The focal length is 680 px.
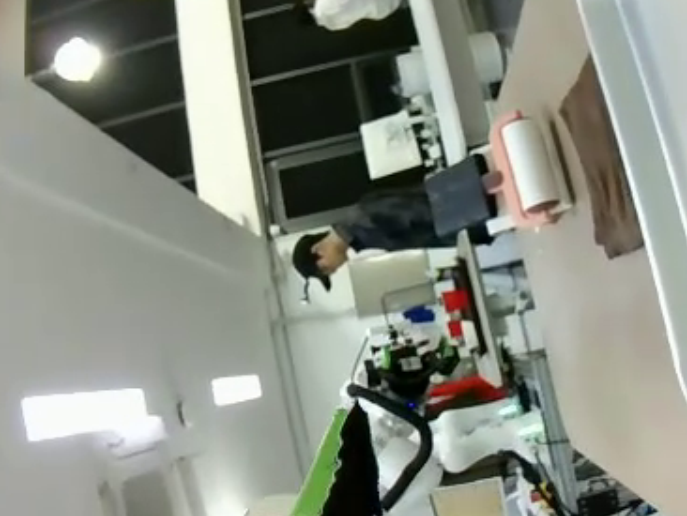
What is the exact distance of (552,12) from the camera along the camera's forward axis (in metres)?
0.632

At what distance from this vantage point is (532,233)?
107.1 cm

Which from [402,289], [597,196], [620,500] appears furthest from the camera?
[402,289]

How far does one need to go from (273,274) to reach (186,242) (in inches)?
74.46

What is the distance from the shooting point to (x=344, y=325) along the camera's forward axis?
21.129 feet

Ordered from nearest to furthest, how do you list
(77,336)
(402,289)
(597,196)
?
1. (597,196)
2. (77,336)
3. (402,289)

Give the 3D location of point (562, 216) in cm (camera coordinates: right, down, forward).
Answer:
(26.4, -4.9, 79.9)

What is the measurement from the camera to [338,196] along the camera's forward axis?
275.56 inches

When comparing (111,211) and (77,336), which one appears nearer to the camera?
(77,336)

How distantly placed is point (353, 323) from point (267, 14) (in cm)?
349.8

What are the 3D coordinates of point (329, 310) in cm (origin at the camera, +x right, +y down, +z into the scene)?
(-13.9, 49.8, 645.8)

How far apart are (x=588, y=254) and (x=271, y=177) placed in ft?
21.113

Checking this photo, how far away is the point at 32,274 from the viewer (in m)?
2.761

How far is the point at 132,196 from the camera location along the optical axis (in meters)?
4.028

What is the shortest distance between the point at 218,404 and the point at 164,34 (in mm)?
3813

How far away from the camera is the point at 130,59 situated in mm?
6360

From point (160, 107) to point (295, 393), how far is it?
9.838 ft

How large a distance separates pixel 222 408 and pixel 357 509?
15.070ft

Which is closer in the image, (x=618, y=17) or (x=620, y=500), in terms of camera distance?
(x=618, y=17)

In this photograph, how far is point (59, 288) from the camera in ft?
9.676

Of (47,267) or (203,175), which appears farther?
(203,175)

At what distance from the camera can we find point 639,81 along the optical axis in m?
0.444

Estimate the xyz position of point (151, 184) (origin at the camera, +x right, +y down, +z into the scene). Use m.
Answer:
(-1.263, -0.462, 4.345)
